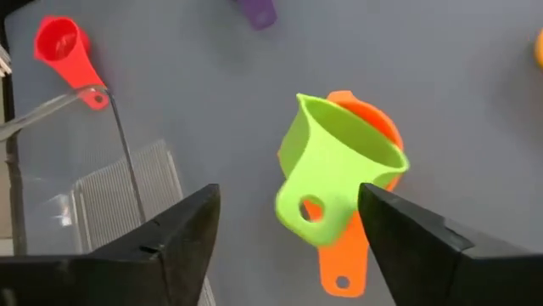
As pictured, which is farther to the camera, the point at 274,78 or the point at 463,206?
the point at 274,78

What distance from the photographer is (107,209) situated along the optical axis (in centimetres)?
29.9

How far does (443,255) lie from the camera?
6.3cm

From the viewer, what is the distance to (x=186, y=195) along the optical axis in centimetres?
28.3

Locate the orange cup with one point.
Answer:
(377, 121)

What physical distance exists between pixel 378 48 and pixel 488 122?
11.7 centimetres

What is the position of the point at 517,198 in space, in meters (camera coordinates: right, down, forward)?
(0.198, 0.035, 0.218)

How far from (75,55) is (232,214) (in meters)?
0.270

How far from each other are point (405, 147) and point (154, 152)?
0.254 m

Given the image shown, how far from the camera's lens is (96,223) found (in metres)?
0.297

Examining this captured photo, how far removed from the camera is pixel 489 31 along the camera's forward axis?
25.3 centimetres

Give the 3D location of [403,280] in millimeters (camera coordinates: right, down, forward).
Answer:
(38, 36, 78)

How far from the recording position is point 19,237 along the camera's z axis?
0.311m

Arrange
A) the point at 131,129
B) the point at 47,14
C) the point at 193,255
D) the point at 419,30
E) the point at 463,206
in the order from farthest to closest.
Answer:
1. the point at 47,14
2. the point at 131,129
3. the point at 419,30
4. the point at 463,206
5. the point at 193,255

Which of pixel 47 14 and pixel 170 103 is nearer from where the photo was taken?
pixel 170 103

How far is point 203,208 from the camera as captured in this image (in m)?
0.085

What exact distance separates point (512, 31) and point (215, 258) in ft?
1.126

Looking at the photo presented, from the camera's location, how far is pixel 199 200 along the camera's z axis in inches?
3.51

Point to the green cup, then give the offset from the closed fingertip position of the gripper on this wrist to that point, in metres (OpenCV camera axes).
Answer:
(339, 173), offset (0.020, -0.010, 0.012)
